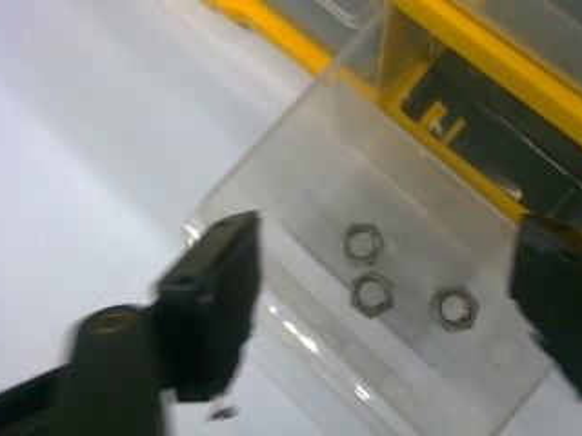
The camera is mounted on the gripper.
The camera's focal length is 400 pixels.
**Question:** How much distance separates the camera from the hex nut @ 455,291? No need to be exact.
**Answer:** 22 cm

